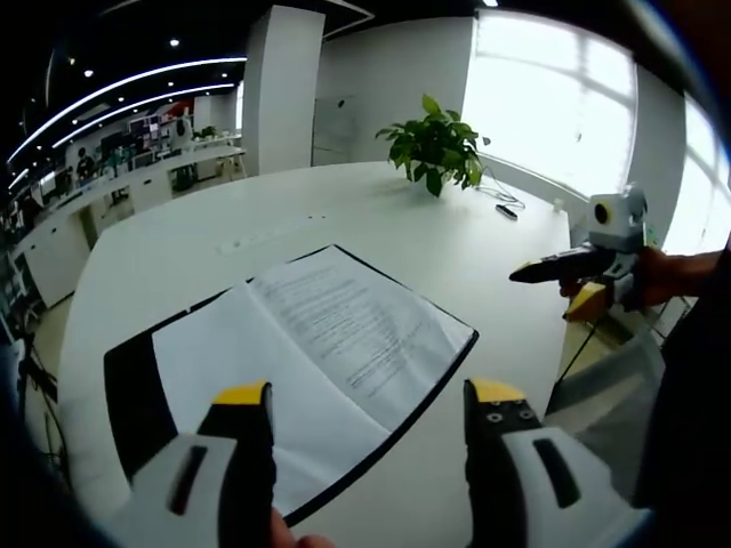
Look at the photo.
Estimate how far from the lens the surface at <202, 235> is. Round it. ~47 centimeters
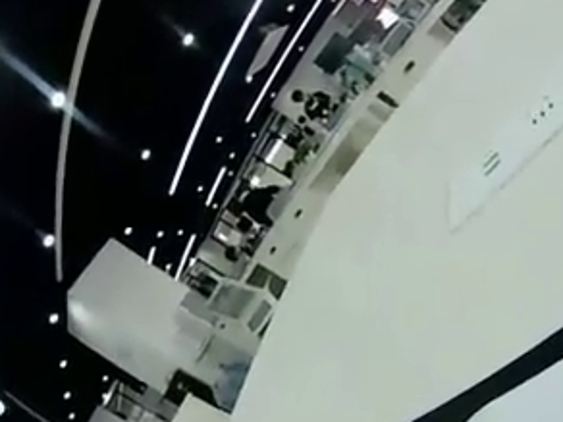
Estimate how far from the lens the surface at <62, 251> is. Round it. ~405 centimeters
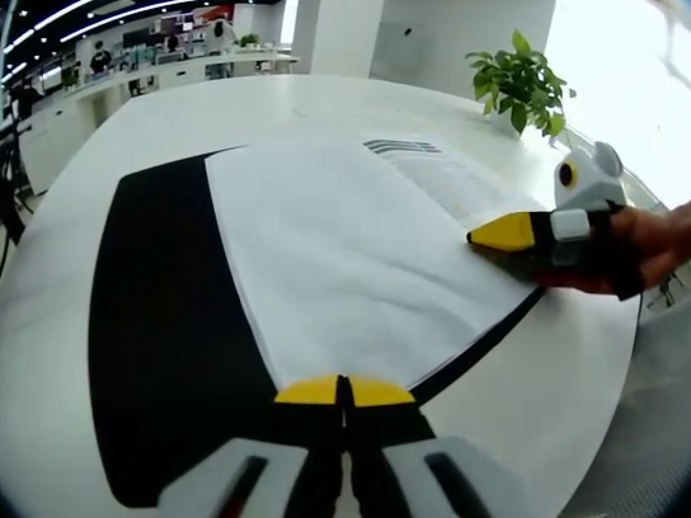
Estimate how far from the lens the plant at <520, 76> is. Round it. ~57 centimeters
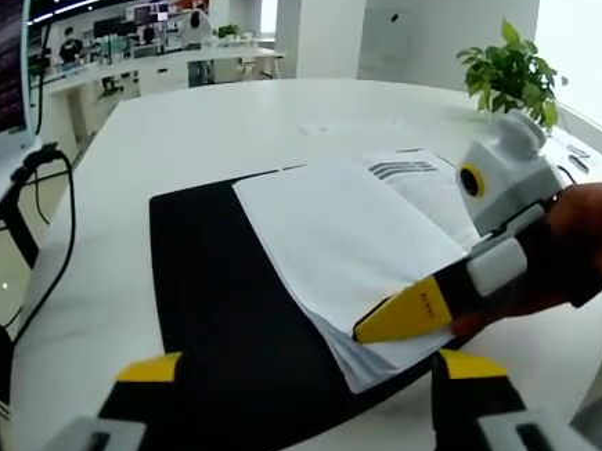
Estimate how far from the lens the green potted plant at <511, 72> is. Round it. ~65 centimeters
